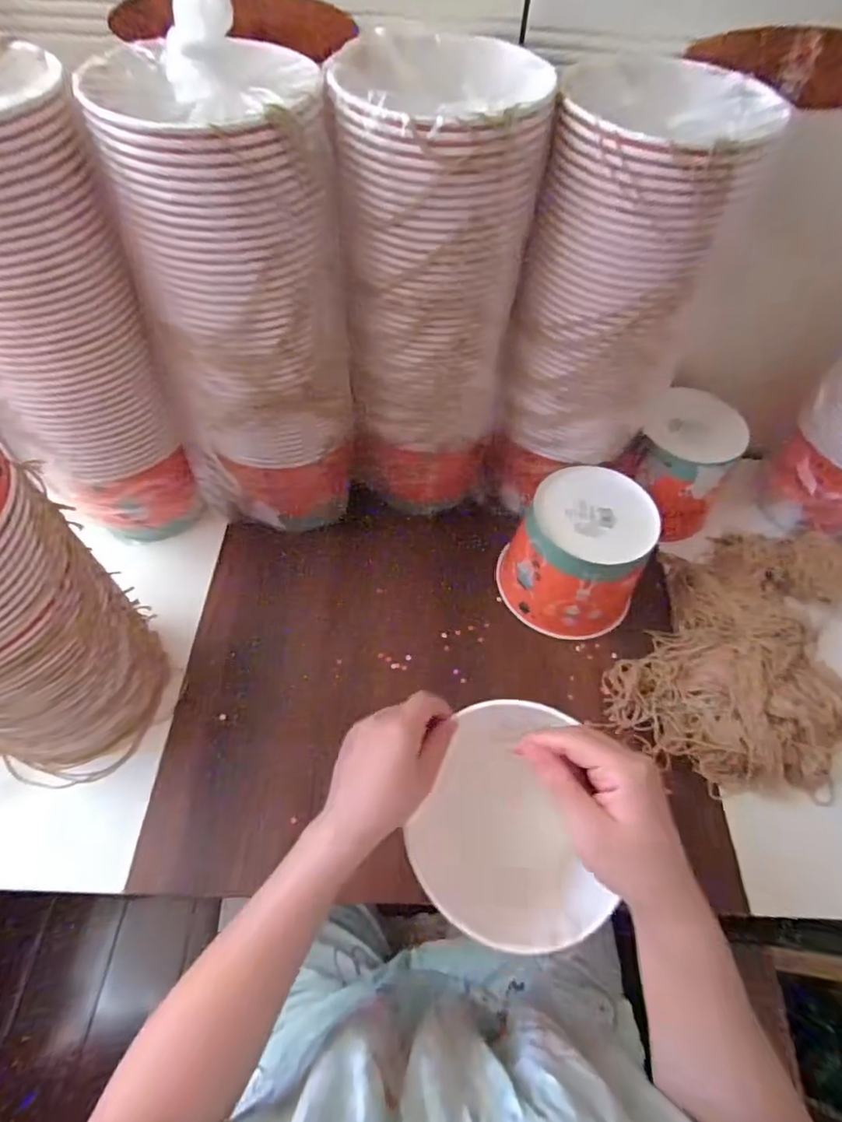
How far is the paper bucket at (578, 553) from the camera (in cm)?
60.5
